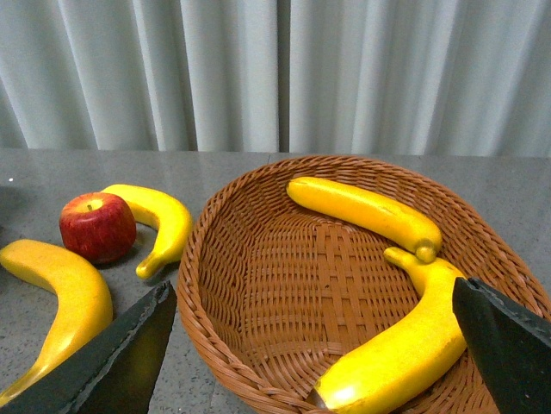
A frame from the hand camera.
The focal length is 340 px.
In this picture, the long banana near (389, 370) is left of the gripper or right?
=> right
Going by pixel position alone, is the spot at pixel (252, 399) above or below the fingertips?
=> below
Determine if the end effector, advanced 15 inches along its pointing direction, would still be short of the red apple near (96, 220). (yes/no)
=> no
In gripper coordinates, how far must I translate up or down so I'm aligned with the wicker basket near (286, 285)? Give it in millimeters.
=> down by 149 millimeters
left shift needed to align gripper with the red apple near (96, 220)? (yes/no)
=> yes
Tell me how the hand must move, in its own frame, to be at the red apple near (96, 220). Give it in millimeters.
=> left by 184 millimeters, down by 105 millimeters, forward by 208 millimeters
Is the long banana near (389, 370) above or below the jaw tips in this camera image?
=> below
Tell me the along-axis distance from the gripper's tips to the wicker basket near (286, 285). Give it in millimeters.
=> approximately 165 millimeters
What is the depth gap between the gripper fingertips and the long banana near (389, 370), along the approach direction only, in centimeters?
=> approximately 5.3 centimeters
